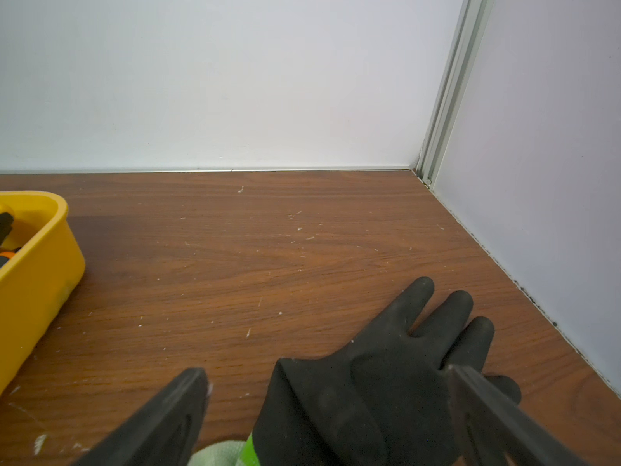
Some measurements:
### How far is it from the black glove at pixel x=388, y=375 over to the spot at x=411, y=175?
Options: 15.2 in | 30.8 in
15.2 in

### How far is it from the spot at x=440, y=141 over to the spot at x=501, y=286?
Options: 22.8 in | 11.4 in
11.4 in

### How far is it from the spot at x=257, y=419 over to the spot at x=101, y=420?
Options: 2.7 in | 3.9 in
3.9 in

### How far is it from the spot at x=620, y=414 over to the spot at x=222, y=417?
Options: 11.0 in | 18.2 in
11.0 in

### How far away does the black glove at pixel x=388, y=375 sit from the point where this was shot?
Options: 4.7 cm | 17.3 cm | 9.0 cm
17.3 cm

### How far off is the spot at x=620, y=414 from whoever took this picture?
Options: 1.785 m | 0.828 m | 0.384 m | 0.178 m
0.178 m

